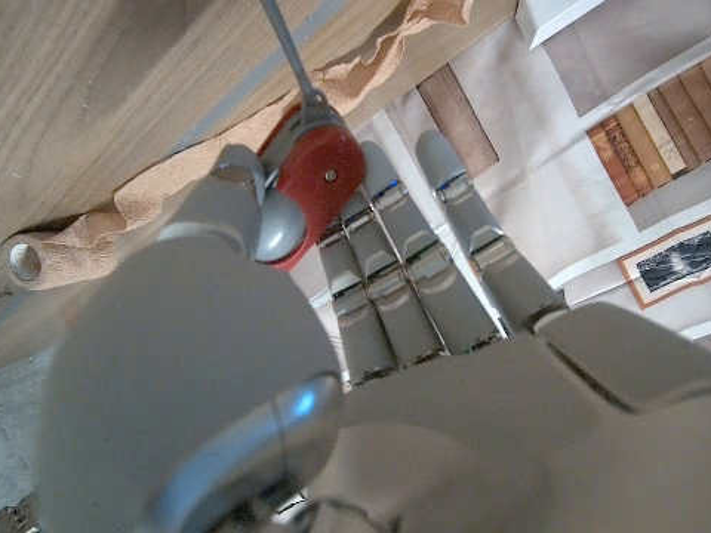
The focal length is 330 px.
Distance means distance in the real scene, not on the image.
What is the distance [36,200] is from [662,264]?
669 mm

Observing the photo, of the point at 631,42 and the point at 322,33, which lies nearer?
the point at 322,33

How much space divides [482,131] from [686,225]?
276mm

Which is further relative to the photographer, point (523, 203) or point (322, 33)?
point (523, 203)

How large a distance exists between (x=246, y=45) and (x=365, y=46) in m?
0.117

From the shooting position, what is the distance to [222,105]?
0.293m

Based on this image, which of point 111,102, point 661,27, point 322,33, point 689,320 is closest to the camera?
point 111,102

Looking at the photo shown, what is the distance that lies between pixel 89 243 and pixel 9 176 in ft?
0.342

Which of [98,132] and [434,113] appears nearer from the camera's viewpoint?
[98,132]

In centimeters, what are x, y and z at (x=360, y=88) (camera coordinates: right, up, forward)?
(0.6, 15.2, 31.0)

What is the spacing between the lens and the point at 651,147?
385 millimetres

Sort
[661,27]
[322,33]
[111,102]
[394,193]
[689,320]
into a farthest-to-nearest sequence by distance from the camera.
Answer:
[689,320] > [661,27] > [322,33] > [111,102] > [394,193]

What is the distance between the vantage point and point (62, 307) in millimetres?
647

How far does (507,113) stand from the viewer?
0.440 meters

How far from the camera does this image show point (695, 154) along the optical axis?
36.8 centimetres

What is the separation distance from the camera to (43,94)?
0.649ft

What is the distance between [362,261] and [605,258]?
450 millimetres

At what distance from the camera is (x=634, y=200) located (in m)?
0.401

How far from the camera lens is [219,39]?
0.221 metres

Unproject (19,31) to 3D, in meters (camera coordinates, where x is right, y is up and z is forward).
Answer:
(-0.150, 0.097, 0.162)

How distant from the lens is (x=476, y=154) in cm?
46.6

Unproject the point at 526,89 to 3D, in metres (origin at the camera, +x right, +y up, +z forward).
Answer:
(0.228, 0.215, 0.426)

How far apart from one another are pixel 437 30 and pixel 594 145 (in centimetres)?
24.4
